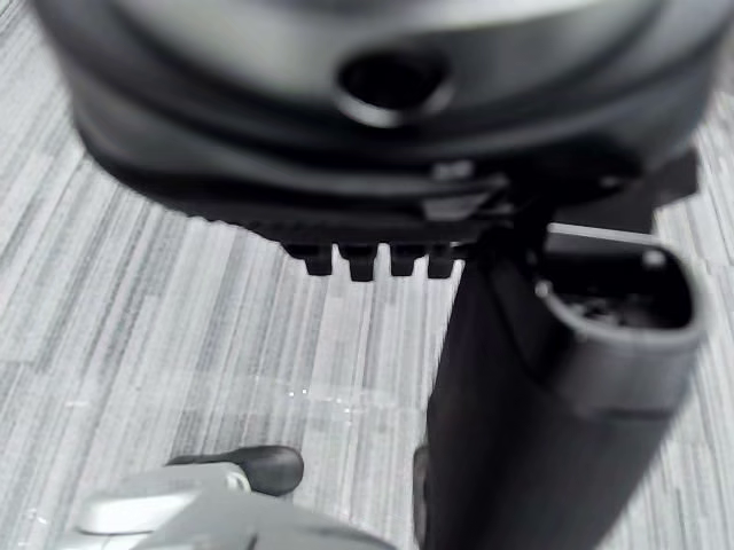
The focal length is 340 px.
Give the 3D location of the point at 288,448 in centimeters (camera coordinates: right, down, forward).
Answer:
(-14.6, 23.5, 52.9)

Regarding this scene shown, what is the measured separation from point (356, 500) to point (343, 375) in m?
0.189

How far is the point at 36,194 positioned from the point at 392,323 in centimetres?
70.5

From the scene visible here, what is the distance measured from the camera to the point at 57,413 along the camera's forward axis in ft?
1.688

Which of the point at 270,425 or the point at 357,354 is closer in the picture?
the point at 270,425

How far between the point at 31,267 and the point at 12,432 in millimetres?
270

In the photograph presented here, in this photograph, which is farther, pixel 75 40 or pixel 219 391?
pixel 219 391

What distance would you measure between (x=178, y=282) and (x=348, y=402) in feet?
1.211

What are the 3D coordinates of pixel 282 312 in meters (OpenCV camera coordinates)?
(-0.181, 0.029, 0.618)

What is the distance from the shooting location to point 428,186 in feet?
0.147

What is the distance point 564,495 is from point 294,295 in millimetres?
614

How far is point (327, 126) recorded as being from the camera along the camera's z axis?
0.040 meters

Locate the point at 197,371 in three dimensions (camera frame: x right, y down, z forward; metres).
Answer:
(-0.304, 0.123, 0.562)

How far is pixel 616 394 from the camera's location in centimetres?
4.0

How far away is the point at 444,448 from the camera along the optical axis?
6.4 cm

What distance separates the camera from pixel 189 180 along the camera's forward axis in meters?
0.045

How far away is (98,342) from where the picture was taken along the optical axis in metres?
0.557

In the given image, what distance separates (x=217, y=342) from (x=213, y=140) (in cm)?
60.9

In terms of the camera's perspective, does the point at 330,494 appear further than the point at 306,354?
No

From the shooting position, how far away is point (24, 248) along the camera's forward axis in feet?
1.928

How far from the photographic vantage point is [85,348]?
21.67 inches
